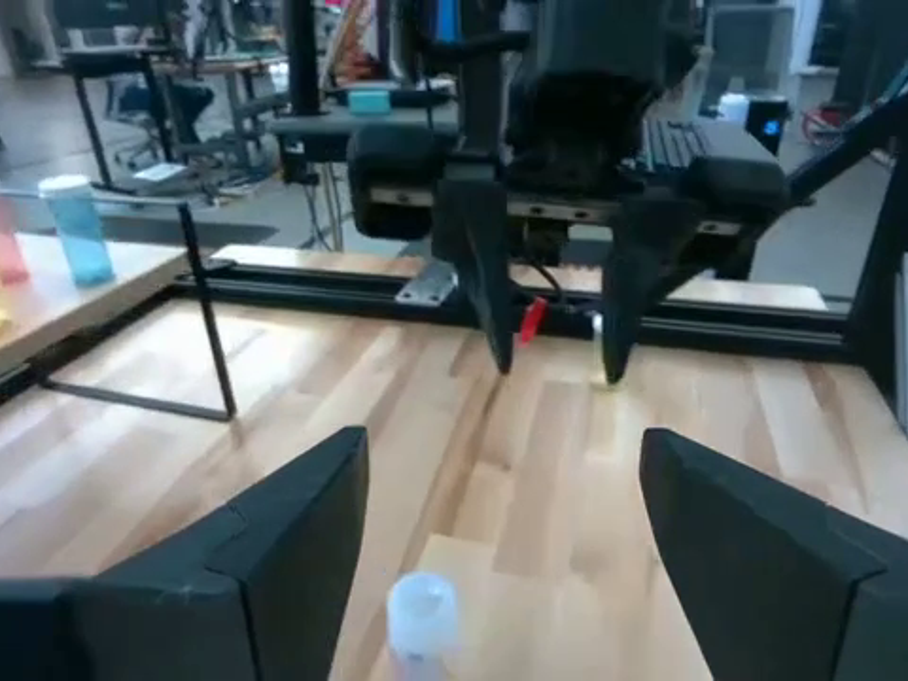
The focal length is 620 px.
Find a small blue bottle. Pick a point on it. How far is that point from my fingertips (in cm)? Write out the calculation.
Where the fingertips would meet: pixel (508, 453), depth ≈ 11.0 cm
Small blue bottle: pixel (65, 190), depth ≈ 34.8 cm
Ahead = object depth - fingertip depth = 34.8 - 11.0 = 23.8 cm
Right of the fingertips ≈ -23.2 cm
Down from the fingertips ≈ -10.9 cm
Distance = √(ahead² + right² + down²) = √(23.8² + (-23.2)² + (-10.9)²) = 35.0 cm
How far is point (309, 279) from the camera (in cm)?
70.8
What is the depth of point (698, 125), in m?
1.086
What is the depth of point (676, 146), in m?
0.925
